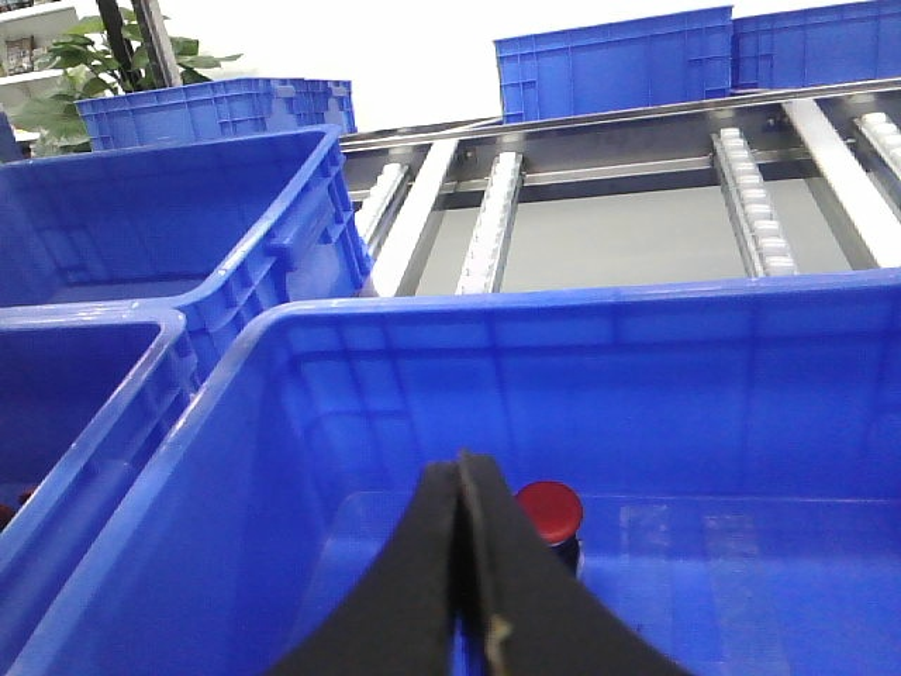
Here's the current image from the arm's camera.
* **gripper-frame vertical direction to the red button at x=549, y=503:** down
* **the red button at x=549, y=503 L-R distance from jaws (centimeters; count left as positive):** -5
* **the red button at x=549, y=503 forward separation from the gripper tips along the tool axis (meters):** 0.22
